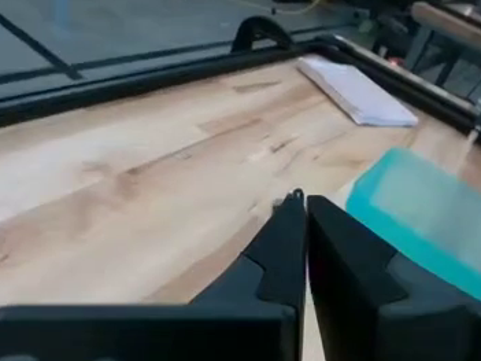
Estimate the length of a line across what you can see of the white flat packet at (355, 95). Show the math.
Real size ≈ 18.8 cm
Opposite edges: (305, 58), (398, 127)
Size in pixels = √((398 − 305)² + (127 − 58)²) = 116 px
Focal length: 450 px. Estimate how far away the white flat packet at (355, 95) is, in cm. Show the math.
Depth = focal length × real size ÷ size in pixels = 450 × 18.8 ÷ 116 = 72.9 cm
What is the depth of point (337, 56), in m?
0.81
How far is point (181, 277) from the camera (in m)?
0.29
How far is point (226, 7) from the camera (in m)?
3.79
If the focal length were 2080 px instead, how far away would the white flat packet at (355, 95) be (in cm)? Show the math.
Depth = focal length × real size ÷ size in pixels = 2080 × 18.8 ÷ 116 = 337.1 cm
